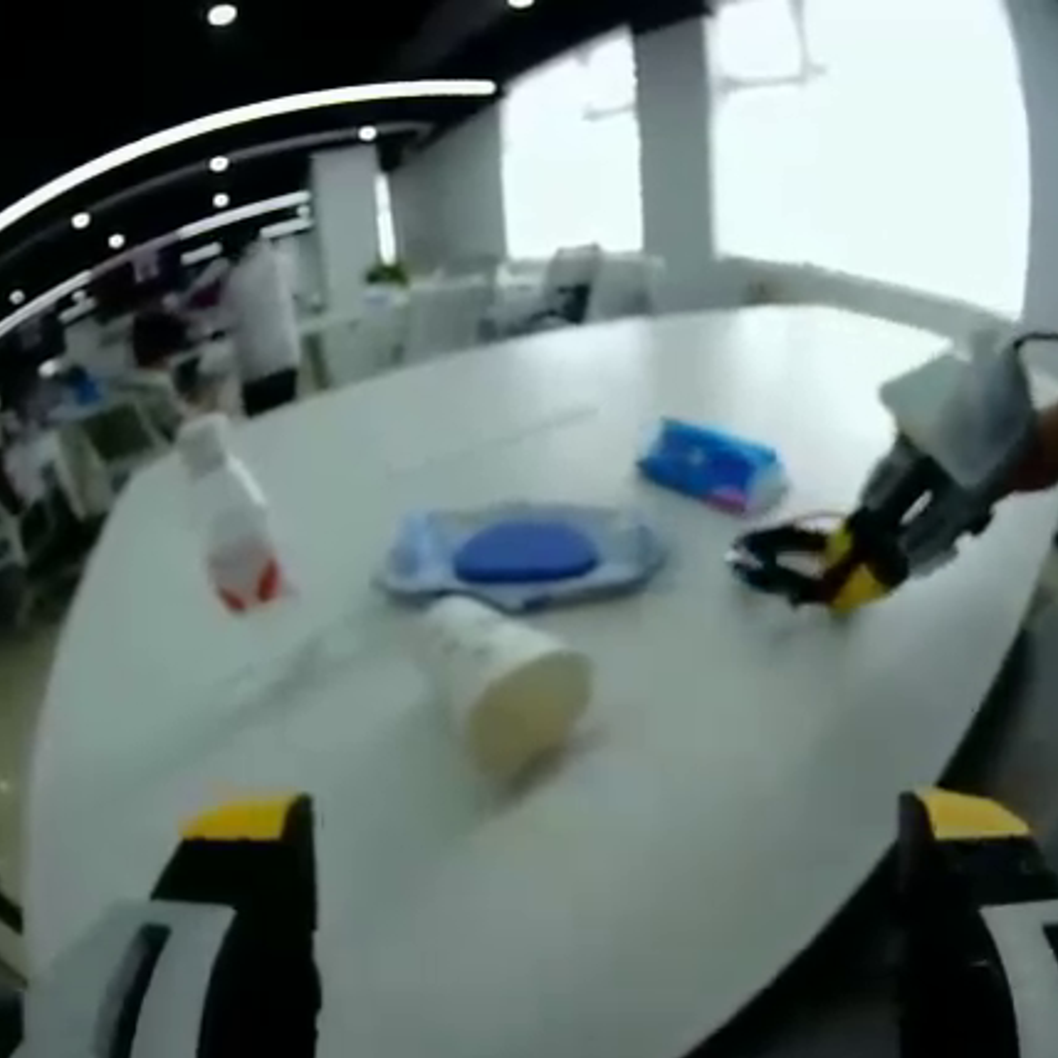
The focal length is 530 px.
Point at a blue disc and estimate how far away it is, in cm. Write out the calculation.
Location: (520, 550)
Edges: (455, 554), (594, 548)
Size in the image = √((594 - 455)² + (554 - 548)²) = 139 px
True size ≈ 10.4 cm
Depth = focal length × true size / size in the image = 530 × 10.4 / 139 = 39.7 cm
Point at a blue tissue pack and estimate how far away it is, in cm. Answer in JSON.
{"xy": [730, 470], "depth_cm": 47.2}
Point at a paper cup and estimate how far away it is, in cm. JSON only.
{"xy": [510, 681], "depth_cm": 22.4}
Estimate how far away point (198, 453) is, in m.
0.218
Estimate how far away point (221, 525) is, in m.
0.235
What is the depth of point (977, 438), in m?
0.199
